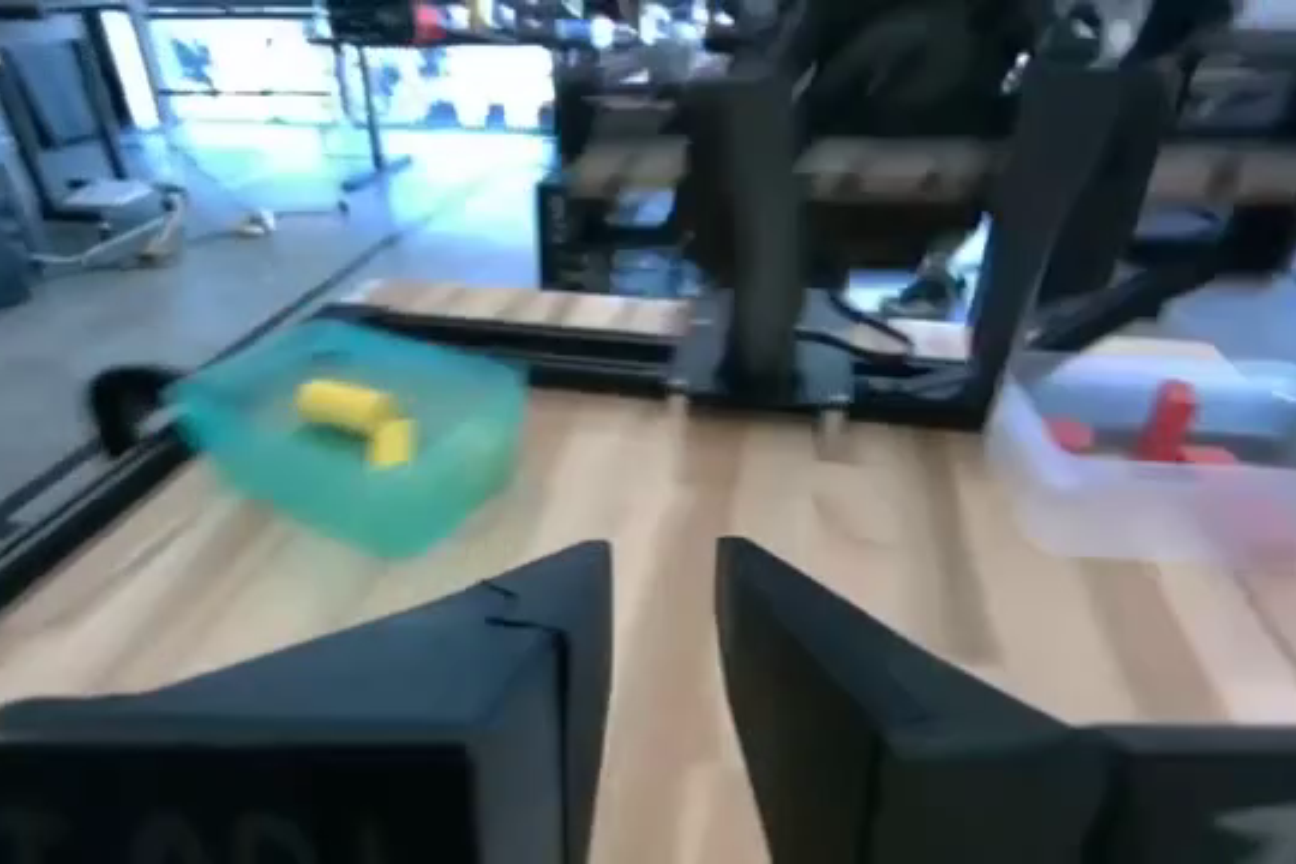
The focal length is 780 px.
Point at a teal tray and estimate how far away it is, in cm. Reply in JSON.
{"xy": [296, 464], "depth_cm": 42.4}
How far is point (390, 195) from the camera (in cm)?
396.6
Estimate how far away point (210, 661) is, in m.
0.369
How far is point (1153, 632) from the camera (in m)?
0.373
